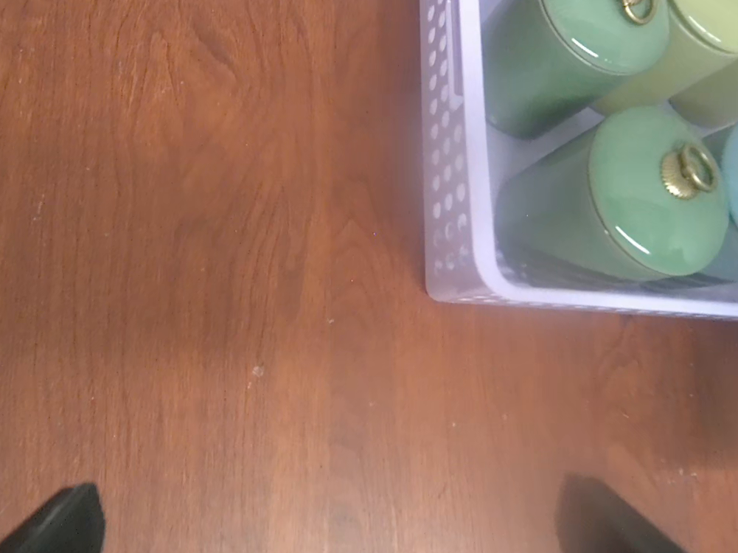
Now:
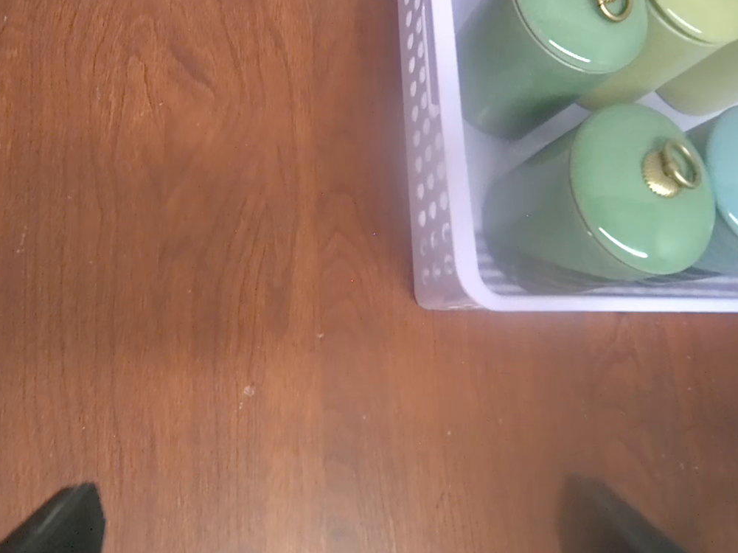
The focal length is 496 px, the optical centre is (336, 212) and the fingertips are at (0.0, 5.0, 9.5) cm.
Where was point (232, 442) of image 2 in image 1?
[239, 421]
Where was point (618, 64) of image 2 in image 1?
[639, 67]
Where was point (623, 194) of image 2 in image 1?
[640, 195]
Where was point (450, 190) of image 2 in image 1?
[470, 181]
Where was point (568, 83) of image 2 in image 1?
[588, 84]
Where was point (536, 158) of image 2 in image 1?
[551, 157]
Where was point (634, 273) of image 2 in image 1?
[646, 274]
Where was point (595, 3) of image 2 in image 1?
[620, 5]
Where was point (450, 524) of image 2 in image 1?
[452, 515]
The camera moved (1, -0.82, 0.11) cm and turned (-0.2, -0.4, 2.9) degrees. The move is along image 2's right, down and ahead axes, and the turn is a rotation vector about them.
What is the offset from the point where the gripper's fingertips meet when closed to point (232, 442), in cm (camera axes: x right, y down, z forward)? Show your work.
Same point in image 1: (239, 421)
Lens distortion: small
Corrected for the turn = (239, 421) rotated by (0.2, 0.4, -2.9) degrees = (253, 423)
Parallax in x = 253 − 232 = 21 px
Pixels from centre = 253 − 336 = -83 px
Depth = (focal length × move right − pixels from centre × move ahead) ÷ parallax = (496 × 1 − (-83) × 0.11) ÷ 21 = (496 − (-9.13)) ÷ 21 = 505.13 ÷ 21 = 24.1 cm
Right of the camera ≈ -5.0 cm
Down from the camera ≈ 10.4 cm
From the fingertips = (right, down, depth) − fingertips = (-5.0, 10.4, 24.1) − (0.0, 5.0, 9.5) = (-5.0, 5.4, 14.6) cm
Between the fingers? no
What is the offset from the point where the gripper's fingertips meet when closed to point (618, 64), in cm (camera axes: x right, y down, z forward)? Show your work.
Same point in image 1: (639, 67)
Lens distortion: small
Corrected for the turn = (639, 67) rotated by (0.2, 0.4, -2.9) degrees = (636, 49)
Parallax in x = 636 − 618 = 18 px
Pixels from centre = 636 − 336 = 300 px
Depth = (focal length × move right − pixels from centre × move ahead) ÷ parallax = (496 × 1 − 300 × 0.11) ÷ 18 = (496 − 33) ÷ 18 = 463 ÷ 18 = 25.7 cm
Right of the camera ≈ 14.7 cm
Down from the camera ≈ -7.2 cm
From the fingertips = (right, down, depth) − fingertips = (14.7, -7.2, 25.7) − (0.0, 5.0, 9.5) = (14.7, -12.2, 16.2) cm
Between the fingers? no
